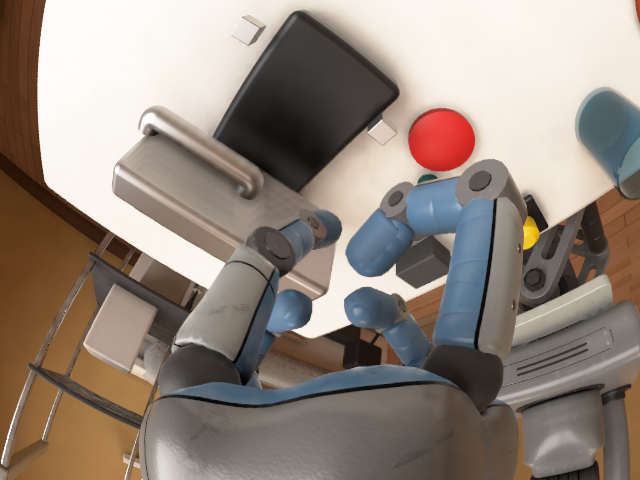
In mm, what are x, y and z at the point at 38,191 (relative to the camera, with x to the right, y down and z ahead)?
(-2323, -400, 1572)

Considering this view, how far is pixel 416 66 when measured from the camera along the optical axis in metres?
0.189

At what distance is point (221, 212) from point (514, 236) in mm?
153

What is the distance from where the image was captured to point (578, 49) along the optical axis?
5.18 inches

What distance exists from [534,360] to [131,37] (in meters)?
0.574

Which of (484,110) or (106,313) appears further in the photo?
(106,313)

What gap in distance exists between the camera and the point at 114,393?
56.49 inches

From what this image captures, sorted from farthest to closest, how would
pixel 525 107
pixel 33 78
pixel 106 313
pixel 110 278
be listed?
pixel 33 78
pixel 110 278
pixel 106 313
pixel 525 107

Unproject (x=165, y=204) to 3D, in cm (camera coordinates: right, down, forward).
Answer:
(-8.8, -2.0, 14.9)

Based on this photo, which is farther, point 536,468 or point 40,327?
point 40,327

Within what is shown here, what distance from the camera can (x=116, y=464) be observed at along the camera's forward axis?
3.844ft

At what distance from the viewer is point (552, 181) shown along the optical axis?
0.754 feet

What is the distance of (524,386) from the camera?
269 mm

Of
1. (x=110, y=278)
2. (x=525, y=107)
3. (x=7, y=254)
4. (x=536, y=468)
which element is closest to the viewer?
(x=525, y=107)

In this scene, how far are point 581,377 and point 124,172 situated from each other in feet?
1.532

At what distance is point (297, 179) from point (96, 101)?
0.262 meters

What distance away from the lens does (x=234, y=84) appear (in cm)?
22.2

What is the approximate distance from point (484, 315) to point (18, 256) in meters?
2.595

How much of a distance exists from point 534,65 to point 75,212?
2.684 metres

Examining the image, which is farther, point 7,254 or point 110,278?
point 7,254

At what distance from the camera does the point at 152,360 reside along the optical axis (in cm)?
112.3

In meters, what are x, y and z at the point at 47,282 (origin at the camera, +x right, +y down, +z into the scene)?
(-1.967, 0.307, 1.428)

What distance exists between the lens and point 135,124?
0.861ft
